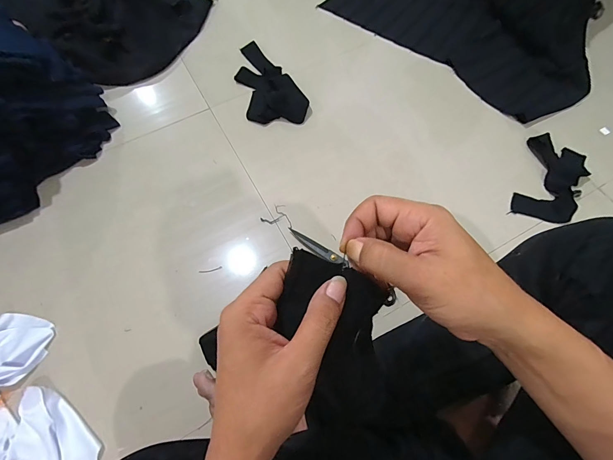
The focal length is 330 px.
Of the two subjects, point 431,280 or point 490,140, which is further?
point 490,140

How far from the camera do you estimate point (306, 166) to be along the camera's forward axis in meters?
0.701

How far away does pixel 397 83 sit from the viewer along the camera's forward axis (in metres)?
0.756

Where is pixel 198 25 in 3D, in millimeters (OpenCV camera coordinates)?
(-292, -555, 892)

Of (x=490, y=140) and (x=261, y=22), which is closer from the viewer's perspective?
(x=490, y=140)

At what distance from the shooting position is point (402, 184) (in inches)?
26.68

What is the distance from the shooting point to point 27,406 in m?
0.501

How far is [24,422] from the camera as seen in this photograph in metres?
0.503

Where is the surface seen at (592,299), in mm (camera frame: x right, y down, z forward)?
(270, 65, 310)

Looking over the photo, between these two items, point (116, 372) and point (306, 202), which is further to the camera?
point (306, 202)

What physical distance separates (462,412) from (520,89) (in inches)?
30.01

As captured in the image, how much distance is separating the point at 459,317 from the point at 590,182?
66.1cm

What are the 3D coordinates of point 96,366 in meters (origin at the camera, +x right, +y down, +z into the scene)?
(-0.348, 0.225, 0.544)

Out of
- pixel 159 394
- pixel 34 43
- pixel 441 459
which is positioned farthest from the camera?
pixel 34 43

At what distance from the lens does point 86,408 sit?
51.7 centimetres

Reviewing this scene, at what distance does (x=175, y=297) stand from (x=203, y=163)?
29.1 centimetres

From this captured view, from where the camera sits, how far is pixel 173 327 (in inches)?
22.49

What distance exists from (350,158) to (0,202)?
703 mm

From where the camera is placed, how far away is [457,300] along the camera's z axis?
0.704ft

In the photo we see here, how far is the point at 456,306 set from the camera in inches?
8.48

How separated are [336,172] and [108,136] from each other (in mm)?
515

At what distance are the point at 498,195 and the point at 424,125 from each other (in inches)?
8.40

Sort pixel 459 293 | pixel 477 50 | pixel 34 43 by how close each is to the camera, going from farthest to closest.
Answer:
pixel 477 50 → pixel 34 43 → pixel 459 293
